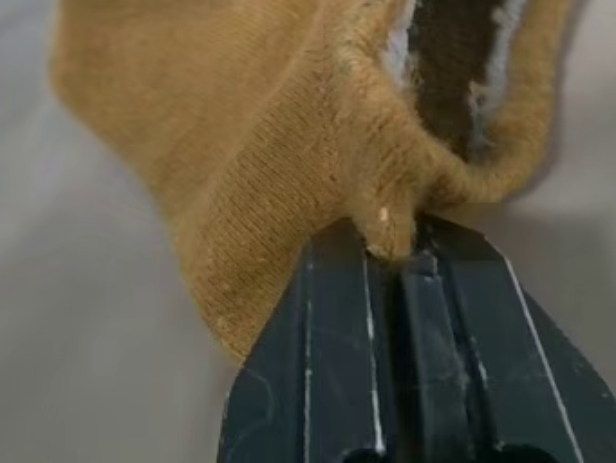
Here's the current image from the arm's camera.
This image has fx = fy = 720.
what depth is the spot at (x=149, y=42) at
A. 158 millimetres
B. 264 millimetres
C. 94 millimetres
A.

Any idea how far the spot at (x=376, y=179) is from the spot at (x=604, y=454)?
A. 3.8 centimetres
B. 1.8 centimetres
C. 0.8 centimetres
A.

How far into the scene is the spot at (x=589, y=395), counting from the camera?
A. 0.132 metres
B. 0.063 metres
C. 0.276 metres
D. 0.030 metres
B.

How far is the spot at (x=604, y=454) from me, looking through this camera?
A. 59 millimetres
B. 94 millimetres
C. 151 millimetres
A.

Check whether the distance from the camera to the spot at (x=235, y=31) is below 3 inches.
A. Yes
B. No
B.

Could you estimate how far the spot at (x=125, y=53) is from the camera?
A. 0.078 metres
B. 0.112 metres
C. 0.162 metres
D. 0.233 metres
C.

